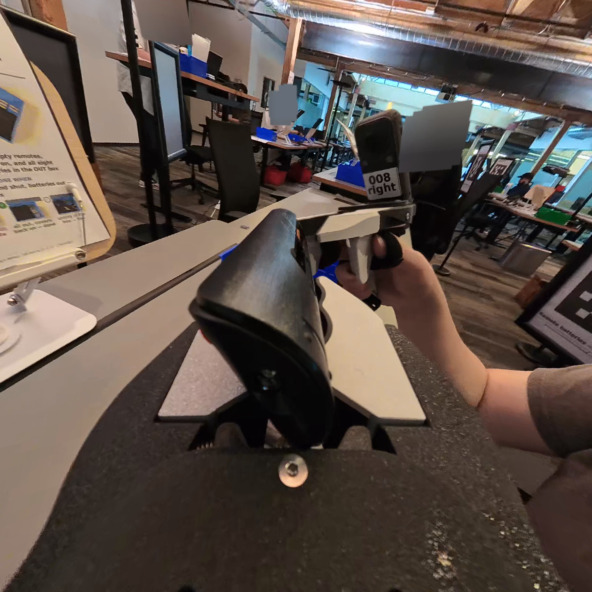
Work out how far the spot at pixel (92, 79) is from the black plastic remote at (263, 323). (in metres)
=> 5.72
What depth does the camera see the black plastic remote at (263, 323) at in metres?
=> 0.04
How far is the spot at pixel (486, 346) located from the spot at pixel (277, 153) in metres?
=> 4.32
